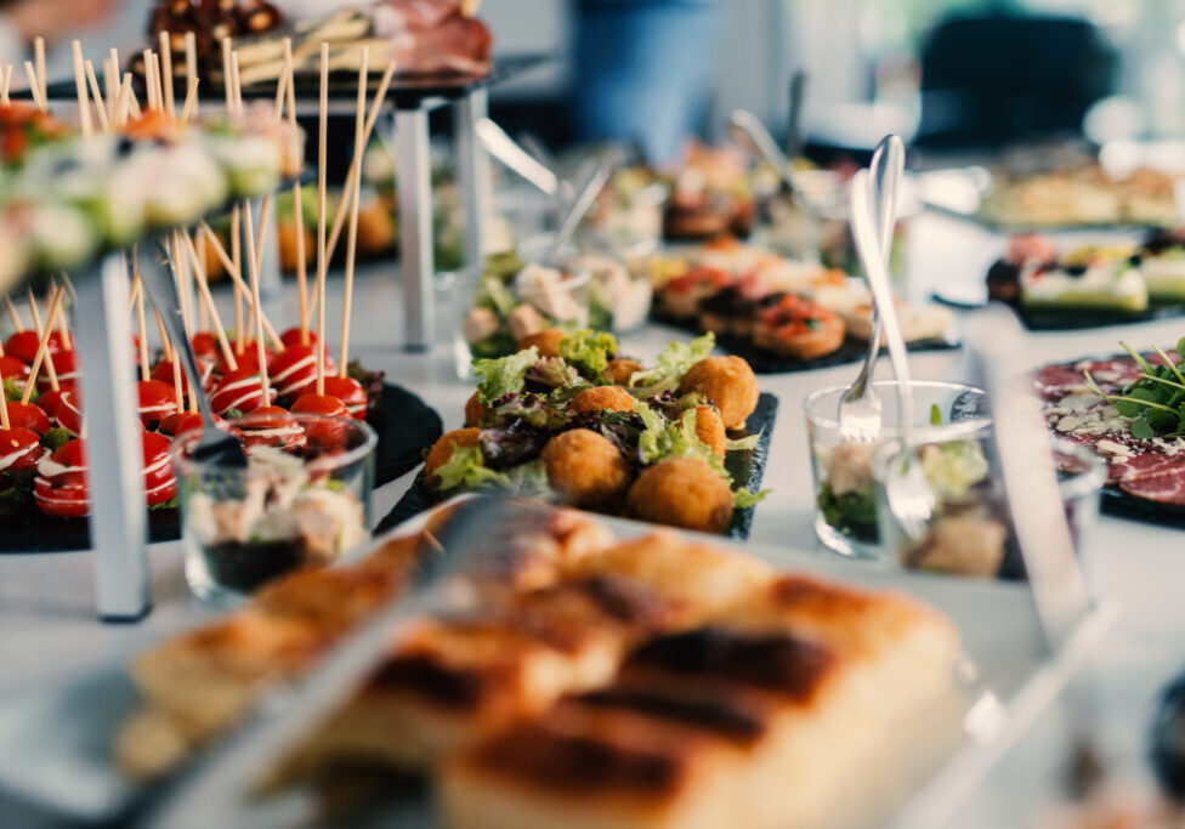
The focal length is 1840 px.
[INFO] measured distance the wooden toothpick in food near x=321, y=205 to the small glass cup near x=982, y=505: 377mm.
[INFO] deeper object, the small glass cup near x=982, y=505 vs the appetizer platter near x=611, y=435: The appetizer platter.
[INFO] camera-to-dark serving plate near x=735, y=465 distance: 871mm.
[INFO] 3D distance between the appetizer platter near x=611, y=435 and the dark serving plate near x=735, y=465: 82mm.
